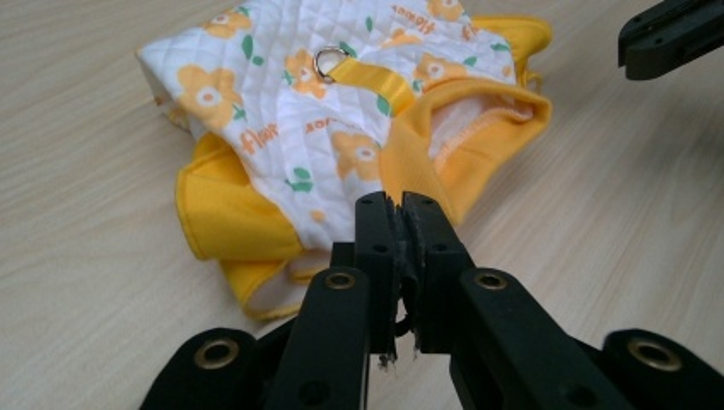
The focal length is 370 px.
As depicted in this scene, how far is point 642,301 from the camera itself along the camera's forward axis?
17.9cm

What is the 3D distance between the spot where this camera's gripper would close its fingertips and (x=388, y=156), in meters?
0.054

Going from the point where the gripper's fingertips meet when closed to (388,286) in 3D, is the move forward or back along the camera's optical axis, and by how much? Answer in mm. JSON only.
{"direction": "back", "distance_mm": 34}

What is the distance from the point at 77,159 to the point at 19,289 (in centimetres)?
6.4

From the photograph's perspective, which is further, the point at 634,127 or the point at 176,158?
the point at 634,127

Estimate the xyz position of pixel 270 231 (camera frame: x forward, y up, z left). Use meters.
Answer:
(0.124, -0.009, 0.031)

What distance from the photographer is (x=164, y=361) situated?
0.447 feet

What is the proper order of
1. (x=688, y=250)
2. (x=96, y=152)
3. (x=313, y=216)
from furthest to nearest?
(x=688, y=250) > (x=96, y=152) > (x=313, y=216)

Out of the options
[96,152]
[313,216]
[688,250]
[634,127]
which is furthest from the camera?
[634,127]

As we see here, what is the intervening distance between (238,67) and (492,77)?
13.7cm

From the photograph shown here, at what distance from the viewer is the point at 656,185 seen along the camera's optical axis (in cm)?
22.4

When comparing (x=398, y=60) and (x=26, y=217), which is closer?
(x=26, y=217)

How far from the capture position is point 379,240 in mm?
83

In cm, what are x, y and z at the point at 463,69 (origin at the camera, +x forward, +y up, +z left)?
(20.3, 7.5, -5.6)

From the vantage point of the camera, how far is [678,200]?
0.220 m

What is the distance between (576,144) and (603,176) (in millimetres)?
26

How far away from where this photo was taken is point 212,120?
14.3cm

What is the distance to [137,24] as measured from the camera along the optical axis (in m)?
0.233

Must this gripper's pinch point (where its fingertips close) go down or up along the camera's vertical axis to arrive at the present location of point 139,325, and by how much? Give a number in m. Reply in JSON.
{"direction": "down", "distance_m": 0.039}

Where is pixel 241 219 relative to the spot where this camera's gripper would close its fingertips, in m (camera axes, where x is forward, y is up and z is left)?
(0.004, 0.003, 0.048)

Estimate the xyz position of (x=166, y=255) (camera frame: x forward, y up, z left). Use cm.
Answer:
(15.7, -2.1, 8.3)

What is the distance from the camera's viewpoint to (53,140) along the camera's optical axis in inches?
7.04

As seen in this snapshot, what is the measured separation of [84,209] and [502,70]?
0.227m

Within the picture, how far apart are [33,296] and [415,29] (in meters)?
0.233

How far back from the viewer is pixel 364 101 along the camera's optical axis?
0.607 feet

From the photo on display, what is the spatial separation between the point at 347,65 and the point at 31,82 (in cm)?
16.8
